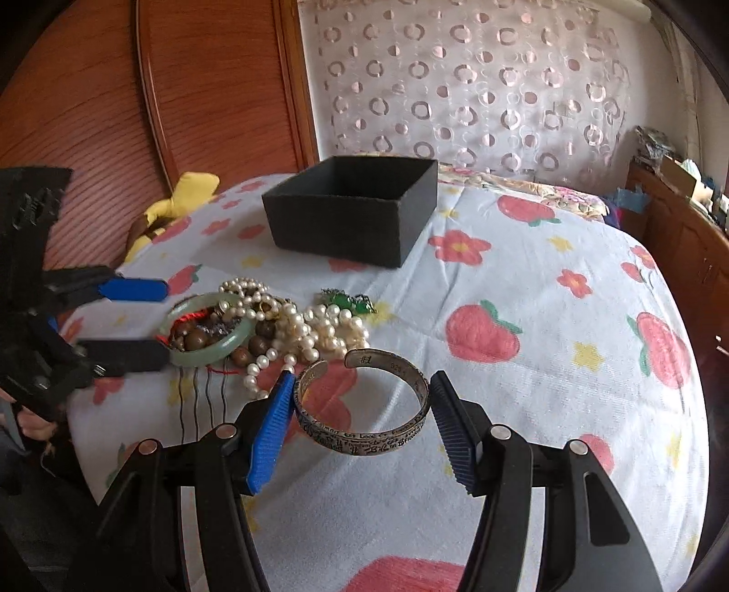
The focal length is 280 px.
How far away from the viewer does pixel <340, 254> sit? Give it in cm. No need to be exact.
23 cm
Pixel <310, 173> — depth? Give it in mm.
270 mm
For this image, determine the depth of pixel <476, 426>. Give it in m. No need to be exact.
0.08 m
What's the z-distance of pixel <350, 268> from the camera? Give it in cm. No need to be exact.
22 cm
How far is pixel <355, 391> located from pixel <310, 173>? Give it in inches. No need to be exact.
9 in
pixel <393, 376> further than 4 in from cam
Yes
